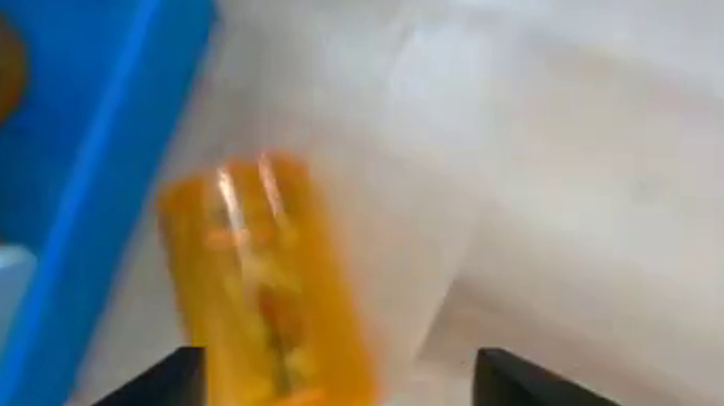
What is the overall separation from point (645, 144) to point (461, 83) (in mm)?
46

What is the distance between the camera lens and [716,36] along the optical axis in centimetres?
17.4

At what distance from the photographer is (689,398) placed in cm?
17.0

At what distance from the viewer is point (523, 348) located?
175 millimetres

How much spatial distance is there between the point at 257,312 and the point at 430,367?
0.05 m

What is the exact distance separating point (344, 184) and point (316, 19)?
0.04 m

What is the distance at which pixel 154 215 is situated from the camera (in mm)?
187

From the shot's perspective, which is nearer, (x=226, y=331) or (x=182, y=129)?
(x=226, y=331)

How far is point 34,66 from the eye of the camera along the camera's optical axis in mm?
191

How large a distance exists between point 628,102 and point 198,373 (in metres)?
0.13

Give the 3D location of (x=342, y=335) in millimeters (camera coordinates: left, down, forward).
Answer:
(5, 34, 172)

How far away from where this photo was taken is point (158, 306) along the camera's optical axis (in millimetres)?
186

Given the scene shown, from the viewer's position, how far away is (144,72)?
0.457ft

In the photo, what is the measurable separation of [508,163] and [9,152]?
0.460 ft

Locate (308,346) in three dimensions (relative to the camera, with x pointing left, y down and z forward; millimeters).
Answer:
(14, 35, 166)

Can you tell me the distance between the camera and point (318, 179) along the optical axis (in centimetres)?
18.2

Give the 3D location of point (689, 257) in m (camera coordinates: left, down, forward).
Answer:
(-0.077, 0.013, 0.172)

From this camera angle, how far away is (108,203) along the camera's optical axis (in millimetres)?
150
